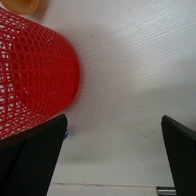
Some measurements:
### Is the bin at [26, 73] located at the right of the gripper, in this picture? Return JSON.
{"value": false}

### Along the gripper's pointing direction, how far is the fingertip plane from the bin at [26, 73], in mm? Roughly is fine. Return JSON.
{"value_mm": 71}

